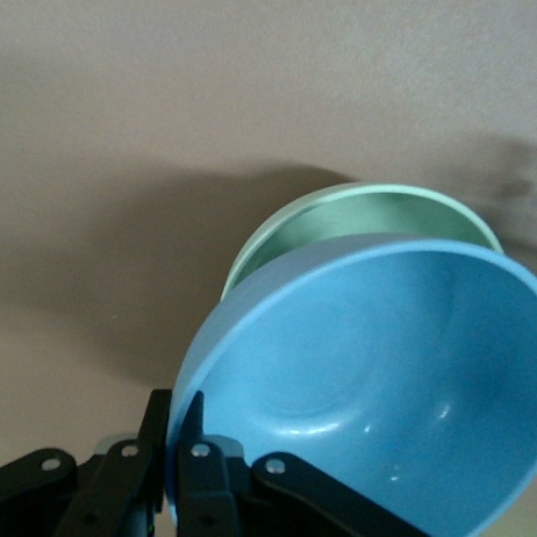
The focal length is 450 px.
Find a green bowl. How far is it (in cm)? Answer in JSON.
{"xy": [352, 208], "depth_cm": 21.2}
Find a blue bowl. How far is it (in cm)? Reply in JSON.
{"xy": [401, 362], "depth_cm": 17.9}
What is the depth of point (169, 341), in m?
0.271
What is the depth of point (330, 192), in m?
0.189
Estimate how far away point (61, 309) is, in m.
0.261
